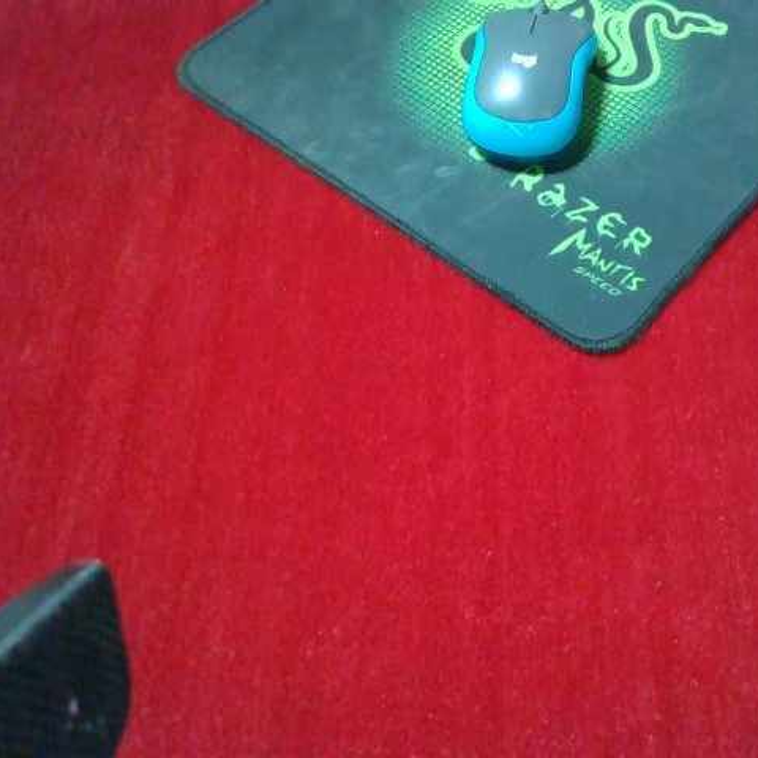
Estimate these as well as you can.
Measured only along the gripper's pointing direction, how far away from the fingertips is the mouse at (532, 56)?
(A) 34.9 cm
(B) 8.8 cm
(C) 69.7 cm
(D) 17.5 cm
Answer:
A
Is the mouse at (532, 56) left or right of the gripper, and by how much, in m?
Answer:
Right by 0.020 m
